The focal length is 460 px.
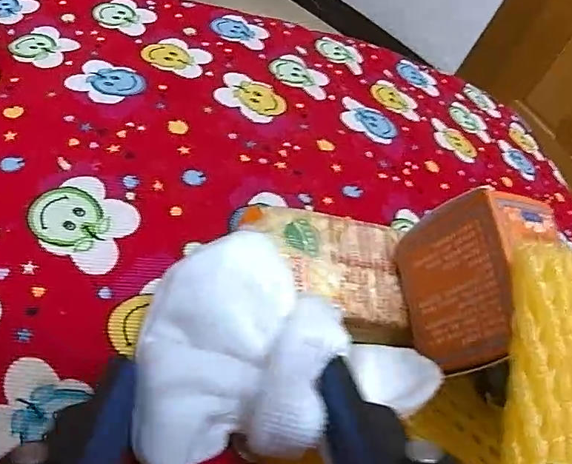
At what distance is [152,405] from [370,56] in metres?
0.29

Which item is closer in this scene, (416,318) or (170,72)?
(416,318)

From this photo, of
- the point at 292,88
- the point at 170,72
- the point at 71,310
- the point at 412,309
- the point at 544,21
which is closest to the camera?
the point at 71,310

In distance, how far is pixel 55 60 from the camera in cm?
19.7

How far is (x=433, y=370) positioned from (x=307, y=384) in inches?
1.91

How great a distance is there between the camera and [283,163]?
0.20m

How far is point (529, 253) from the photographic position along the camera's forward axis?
101 millimetres

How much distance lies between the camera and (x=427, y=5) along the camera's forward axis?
148.9 cm

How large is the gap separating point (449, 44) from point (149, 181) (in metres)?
1.65

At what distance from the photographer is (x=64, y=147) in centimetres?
16.3

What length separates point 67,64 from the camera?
0.20 meters

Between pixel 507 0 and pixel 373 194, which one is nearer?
pixel 373 194

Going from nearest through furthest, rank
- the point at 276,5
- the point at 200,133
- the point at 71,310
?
the point at 71,310 → the point at 200,133 → the point at 276,5

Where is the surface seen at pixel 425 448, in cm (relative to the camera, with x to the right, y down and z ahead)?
(2.8, 4.1, 7.8)

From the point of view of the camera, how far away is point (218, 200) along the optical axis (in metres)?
0.18

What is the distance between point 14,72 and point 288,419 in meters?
0.20

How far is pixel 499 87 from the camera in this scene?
64.00 inches

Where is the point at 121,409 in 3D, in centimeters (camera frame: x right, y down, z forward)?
(-3.7, 4.1, 9.5)

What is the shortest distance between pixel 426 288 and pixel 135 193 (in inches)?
4.27

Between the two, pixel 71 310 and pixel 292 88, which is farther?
pixel 292 88

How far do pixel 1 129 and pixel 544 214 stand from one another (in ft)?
0.68

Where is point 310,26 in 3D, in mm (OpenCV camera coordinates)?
(115, -821, 1692)

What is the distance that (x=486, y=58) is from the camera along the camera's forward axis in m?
1.45
